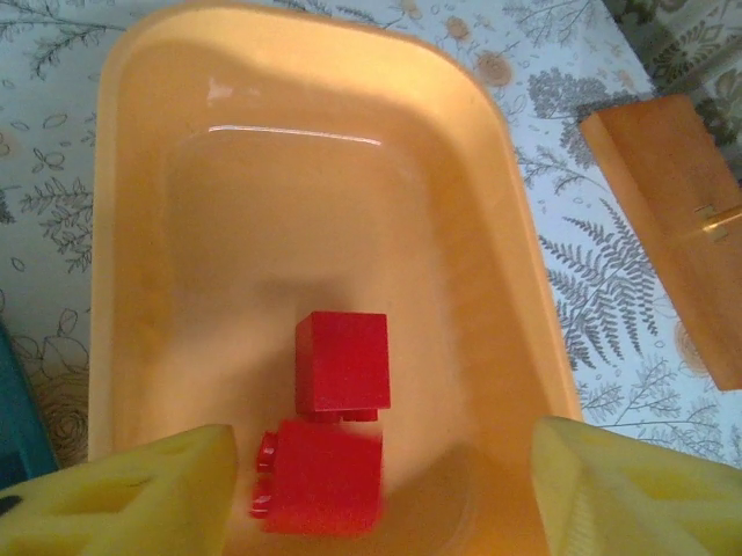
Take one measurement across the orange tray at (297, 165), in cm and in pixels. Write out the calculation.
Physical size ≈ 16.2 cm
Edges: (93, 276), (547, 287)
Apparent size = √((547 - 93)² + (287 - 276)²) = 454 px
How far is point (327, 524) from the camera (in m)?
0.155
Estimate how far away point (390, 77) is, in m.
0.215
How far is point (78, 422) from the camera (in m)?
0.168
